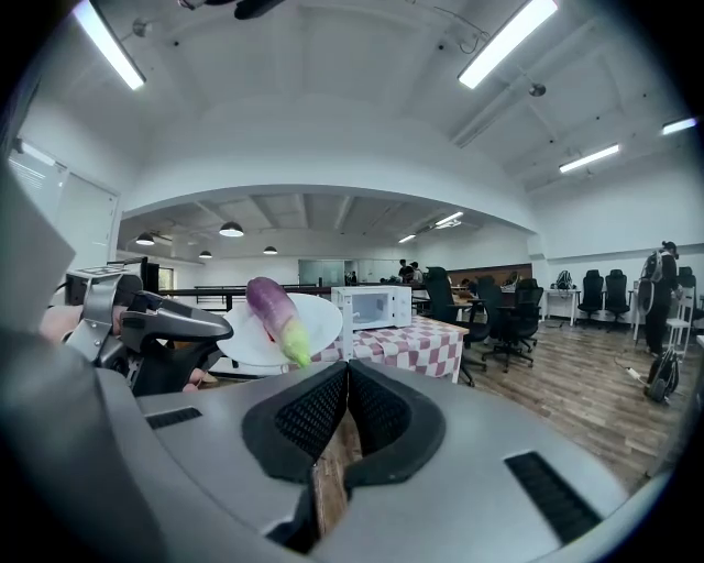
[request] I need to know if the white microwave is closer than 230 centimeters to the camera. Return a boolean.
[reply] true
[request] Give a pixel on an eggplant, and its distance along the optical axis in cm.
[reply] 275,313, 16 centimeters
